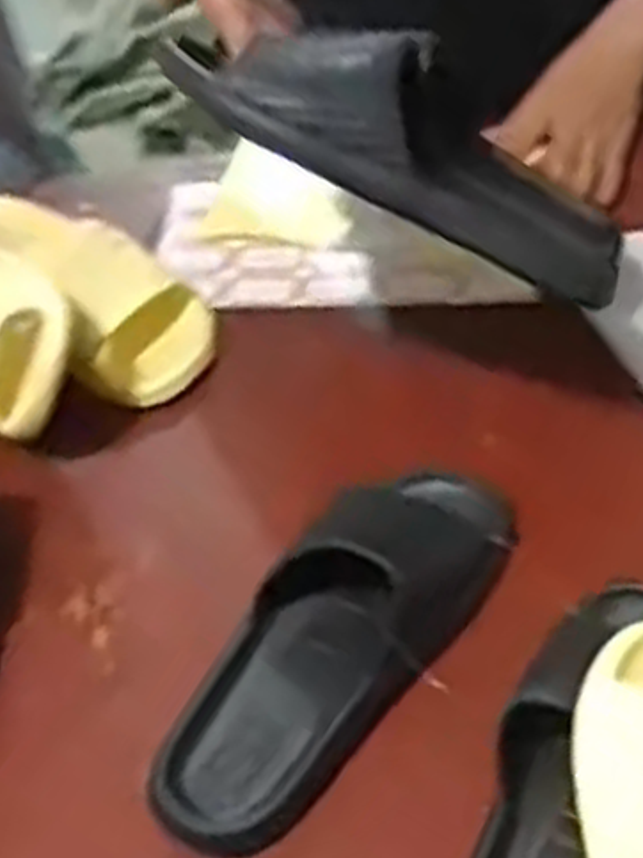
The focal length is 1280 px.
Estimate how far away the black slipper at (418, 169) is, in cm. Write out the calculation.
Edge pixels: (158, 43), (617, 277)
Real size across the line of sight ≈ 28.5 cm
Apparent size = √((617 − 158)² + (277 − 43)²) = 515 px
Depth = focal length × real size / apparent size = 1280 × 28.5 / 515 = 70.8 cm
